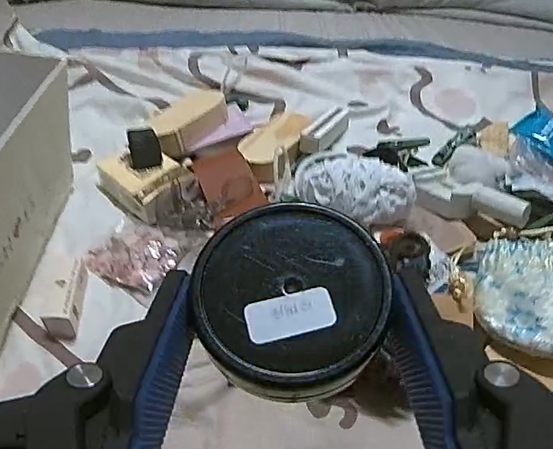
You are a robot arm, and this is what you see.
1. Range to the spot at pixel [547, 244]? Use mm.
314 millimetres
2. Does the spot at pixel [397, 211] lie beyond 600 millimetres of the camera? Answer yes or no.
no
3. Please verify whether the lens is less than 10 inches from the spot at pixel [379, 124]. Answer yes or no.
no
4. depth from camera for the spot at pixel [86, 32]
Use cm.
59.1 centimetres
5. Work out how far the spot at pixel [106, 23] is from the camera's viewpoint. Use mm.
664 millimetres
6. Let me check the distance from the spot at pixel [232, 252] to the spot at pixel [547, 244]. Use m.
0.286 metres
